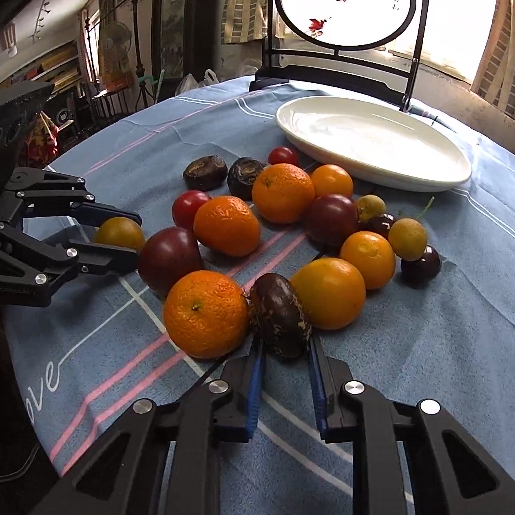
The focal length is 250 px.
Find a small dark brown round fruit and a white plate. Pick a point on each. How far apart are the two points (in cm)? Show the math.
Small dark brown round fruit: at (331, 216), depth ≈ 15.6 cm
White plate: at (381, 144), depth ≈ 28.5 cm
Gap across the image ≈ 16.8 cm
Depth gap = 28.5 − 15.6 = 12.9 cm
Total distance = √(gap across the image² + depth gap²) = √(16.8² + 12.9²) = 21.2 cm
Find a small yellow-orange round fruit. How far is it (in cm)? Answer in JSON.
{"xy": [365, 250], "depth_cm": 13.4}
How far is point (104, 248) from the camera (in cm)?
12.4
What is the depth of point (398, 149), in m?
0.283
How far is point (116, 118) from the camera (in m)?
2.006
